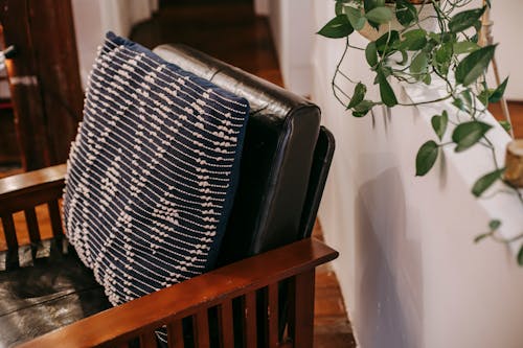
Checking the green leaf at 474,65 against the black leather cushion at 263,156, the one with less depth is the green leaf.
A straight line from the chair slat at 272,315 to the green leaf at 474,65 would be 0.70 m long.
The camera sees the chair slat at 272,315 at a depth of 2.18 m.
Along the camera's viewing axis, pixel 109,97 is 2.27 m out.
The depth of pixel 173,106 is 2.09 m.
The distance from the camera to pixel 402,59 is 2.15 m.
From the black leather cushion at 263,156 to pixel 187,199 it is 0.17 m.
